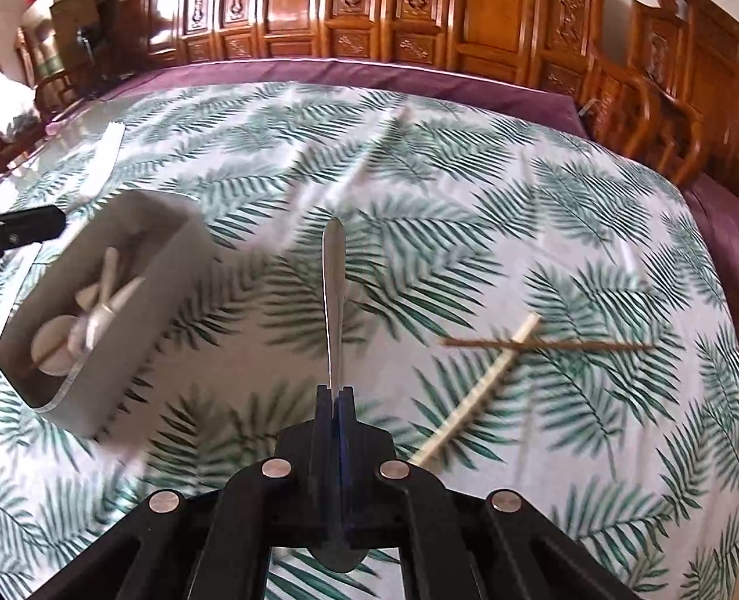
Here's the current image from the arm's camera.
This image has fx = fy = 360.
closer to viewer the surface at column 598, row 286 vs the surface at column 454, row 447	surface at column 454, row 447
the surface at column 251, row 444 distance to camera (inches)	7.8
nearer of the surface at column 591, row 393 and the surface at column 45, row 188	surface at column 591, row 393
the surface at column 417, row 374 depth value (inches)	9.0
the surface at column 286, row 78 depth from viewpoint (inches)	34.8
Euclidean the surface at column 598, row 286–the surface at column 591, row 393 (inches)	4.3
